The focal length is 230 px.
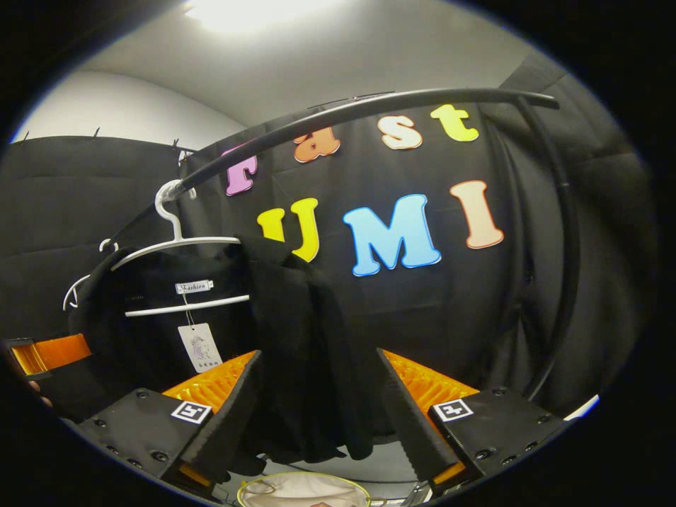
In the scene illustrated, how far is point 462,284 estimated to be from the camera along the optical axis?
73.6 cm

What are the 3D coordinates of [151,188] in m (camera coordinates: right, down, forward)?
(-0.962, -0.403, 0.837)

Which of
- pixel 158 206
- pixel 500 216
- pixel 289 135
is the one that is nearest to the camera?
pixel 289 135

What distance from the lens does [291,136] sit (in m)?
0.176

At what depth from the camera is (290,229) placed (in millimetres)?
938

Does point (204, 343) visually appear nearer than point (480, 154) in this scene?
Yes

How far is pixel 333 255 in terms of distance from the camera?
0.883 m

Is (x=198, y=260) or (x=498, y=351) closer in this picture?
(x=198, y=260)

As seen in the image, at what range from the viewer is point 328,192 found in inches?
35.47

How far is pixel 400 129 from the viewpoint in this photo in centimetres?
84.3

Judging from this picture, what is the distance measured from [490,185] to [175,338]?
105.6cm

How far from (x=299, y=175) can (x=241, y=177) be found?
0.323m

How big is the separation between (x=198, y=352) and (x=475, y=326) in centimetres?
87.9

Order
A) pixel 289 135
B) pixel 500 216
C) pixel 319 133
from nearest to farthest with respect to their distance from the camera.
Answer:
pixel 289 135 → pixel 500 216 → pixel 319 133

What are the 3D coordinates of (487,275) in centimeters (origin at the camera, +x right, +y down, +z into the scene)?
(56.0, 8.6, 70.8)

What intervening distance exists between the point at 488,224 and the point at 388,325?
57.4cm

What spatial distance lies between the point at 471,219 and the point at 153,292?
92.2 cm

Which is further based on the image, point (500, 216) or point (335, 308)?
point (500, 216)

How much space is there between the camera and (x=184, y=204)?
99.6 cm

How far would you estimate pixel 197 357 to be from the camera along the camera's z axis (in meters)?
0.242

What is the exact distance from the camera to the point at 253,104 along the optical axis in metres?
2.035

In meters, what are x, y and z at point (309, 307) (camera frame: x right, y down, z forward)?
(-0.034, 0.074, 0.265)

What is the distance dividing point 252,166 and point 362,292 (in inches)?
33.17
